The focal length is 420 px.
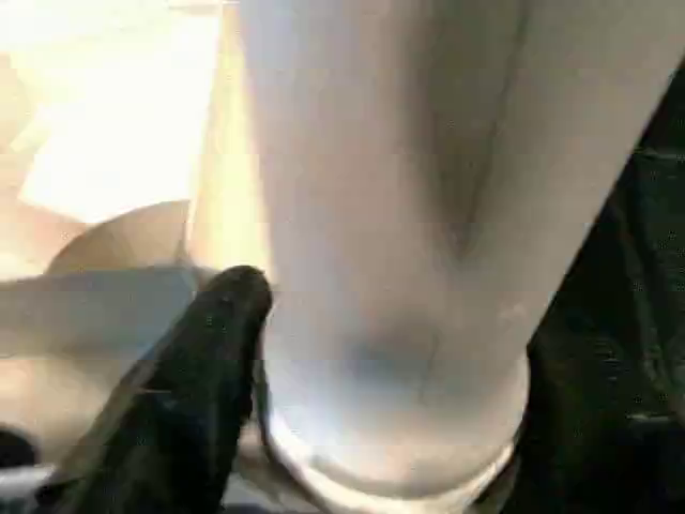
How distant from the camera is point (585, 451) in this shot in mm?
64

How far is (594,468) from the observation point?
63mm

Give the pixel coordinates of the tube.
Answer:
[396,214]
